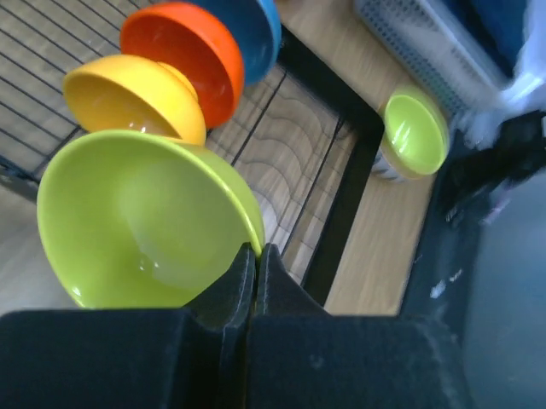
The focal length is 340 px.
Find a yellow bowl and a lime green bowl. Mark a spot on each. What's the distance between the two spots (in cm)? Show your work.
Yellow bowl: at (133, 93), depth ~ 21.5 cm
Lime green bowl: at (415, 128), depth ~ 46.8 cm
Offset in the image plane ~ 29.3 cm
Depth offset = 46.8 - 21.5 = 25.3 cm
Total distance = sqrt(offset in the image plane**2 + depth offset**2) = sqrt(29.3**2 + 25.3**2) = 38.7 cm
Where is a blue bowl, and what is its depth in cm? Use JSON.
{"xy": [252, 20], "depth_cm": 31.0}
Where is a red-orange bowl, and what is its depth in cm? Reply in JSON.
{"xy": [179, 34], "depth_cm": 26.2}
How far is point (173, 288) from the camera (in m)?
0.182
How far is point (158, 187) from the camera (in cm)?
16.8
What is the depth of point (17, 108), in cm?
28.1
